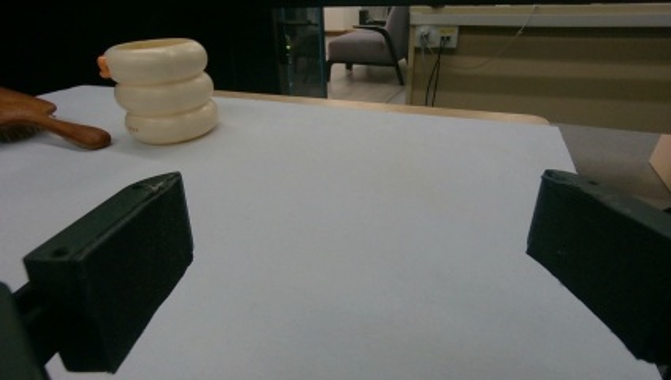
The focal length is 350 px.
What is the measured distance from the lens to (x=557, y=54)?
1.279 m

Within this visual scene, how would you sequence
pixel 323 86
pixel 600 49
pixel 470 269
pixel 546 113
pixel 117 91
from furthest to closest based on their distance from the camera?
1. pixel 323 86
2. pixel 546 113
3. pixel 600 49
4. pixel 117 91
5. pixel 470 269

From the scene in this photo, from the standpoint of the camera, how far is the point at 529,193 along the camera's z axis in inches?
10.17

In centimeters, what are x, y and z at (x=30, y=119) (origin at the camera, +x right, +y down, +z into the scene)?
(-34.1, -7.8, 38.3)

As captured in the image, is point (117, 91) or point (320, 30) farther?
point (320, 30)

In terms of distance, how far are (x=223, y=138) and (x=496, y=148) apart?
0.947 feet

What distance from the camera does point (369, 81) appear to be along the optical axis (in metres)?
3.597

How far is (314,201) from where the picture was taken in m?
0.264

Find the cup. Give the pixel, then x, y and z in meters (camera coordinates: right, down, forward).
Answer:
[162, 89], at (-0.177, -0.102, 0.350)

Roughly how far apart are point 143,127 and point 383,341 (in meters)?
0.339

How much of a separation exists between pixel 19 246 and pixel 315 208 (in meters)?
0.202

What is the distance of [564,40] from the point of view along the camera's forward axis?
1255mm

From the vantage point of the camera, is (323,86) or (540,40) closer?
(540,40)

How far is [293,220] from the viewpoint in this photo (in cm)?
24.3

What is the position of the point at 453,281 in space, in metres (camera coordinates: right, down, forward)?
(0.064, 0.050, 0.186)

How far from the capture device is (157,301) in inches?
2.92

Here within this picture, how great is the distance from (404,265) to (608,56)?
4.842 ft

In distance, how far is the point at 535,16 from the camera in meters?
1.256
